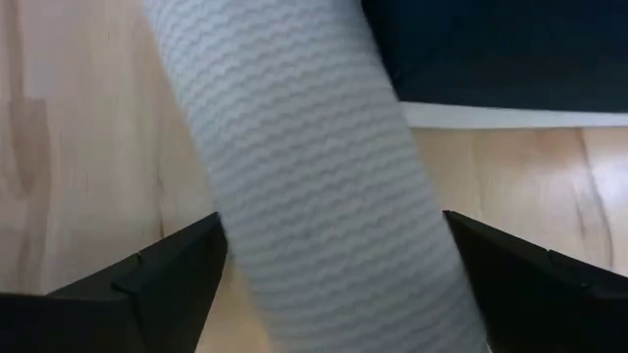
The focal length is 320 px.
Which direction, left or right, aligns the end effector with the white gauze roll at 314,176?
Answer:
left
